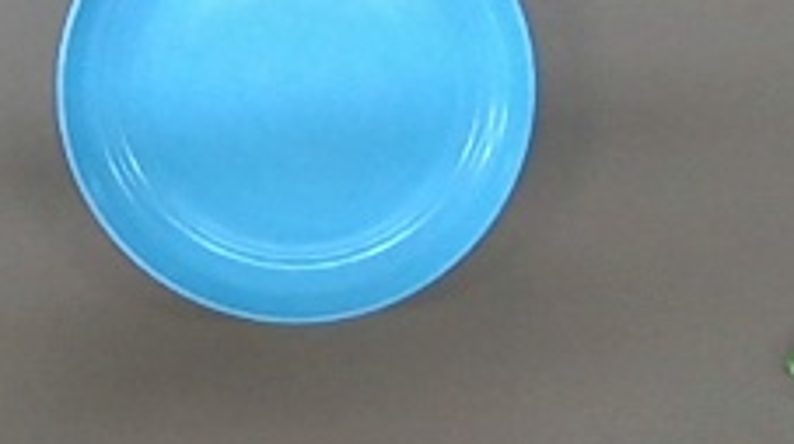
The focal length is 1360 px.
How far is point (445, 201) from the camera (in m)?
0.581
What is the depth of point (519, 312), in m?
0.605
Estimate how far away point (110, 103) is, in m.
0.571
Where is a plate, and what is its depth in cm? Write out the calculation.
Position in the image: (299, 89)
Edges: (57, 89), (536, 89)
Span in pixels = 536 - 57 = 479 px
True span ≈ 19.8 cm
Distance from the camera = focal length * true span / span in pixels = 1360 * 19.8 / 479 = 56.2 cm
